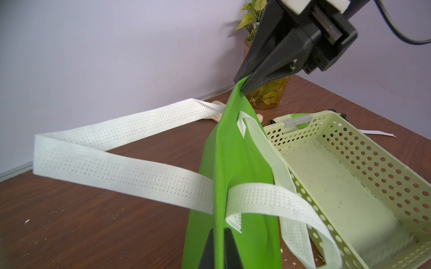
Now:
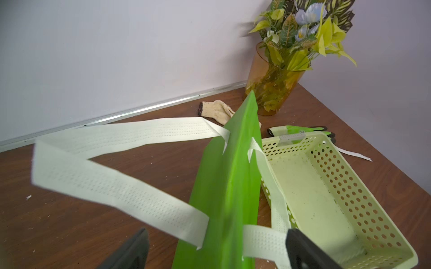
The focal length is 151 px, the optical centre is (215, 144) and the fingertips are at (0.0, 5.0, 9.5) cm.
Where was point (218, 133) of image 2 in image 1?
[213, 108]
